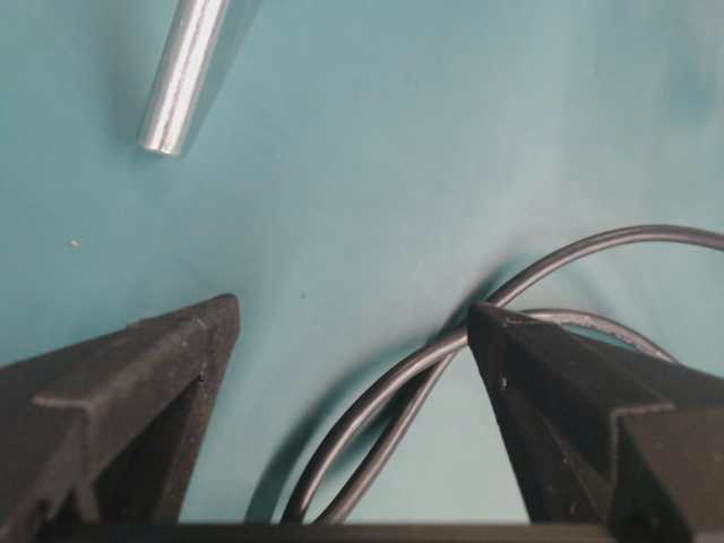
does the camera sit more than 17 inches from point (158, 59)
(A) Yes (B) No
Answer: B
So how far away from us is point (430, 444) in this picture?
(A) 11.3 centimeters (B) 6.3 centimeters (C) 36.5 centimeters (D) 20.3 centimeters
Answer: D
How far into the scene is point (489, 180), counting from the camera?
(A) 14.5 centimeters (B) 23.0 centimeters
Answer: B
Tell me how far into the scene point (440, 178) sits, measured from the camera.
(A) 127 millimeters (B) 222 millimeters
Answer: B
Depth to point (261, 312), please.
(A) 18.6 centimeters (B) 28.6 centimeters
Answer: A
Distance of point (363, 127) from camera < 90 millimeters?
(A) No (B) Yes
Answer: A
